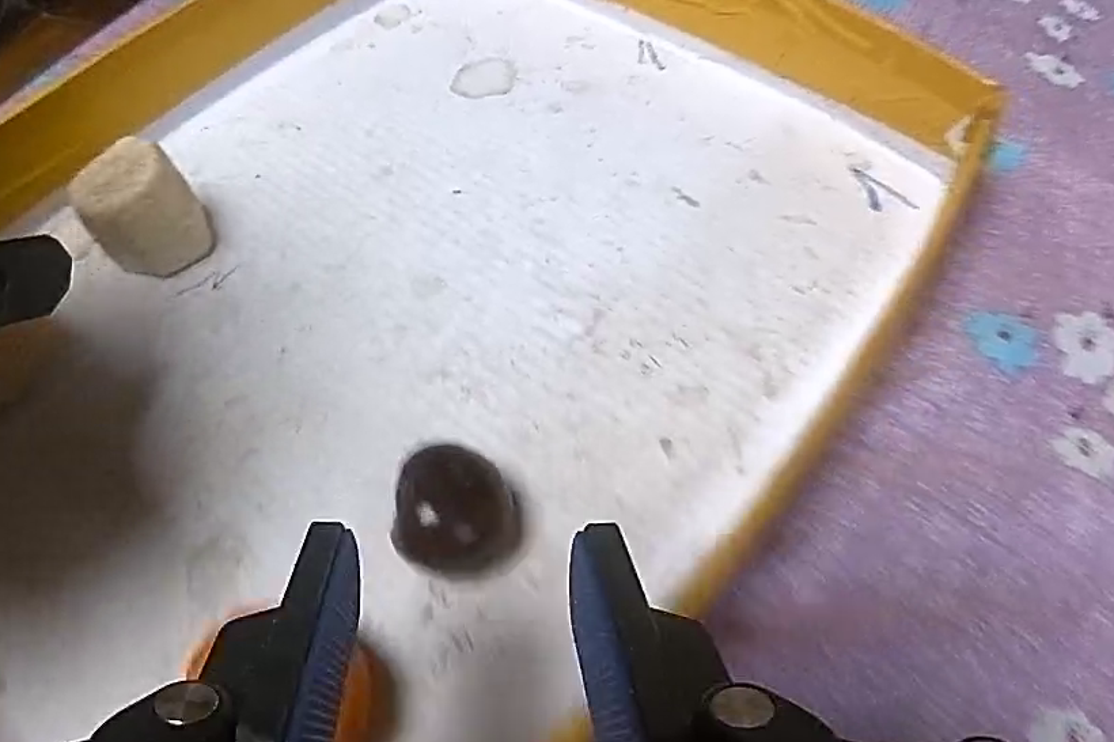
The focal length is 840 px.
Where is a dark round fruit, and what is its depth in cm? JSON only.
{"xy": [458, 508], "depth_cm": 16.0}
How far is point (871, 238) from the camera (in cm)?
21.5
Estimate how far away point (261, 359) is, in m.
0.208
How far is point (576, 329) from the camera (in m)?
0.206
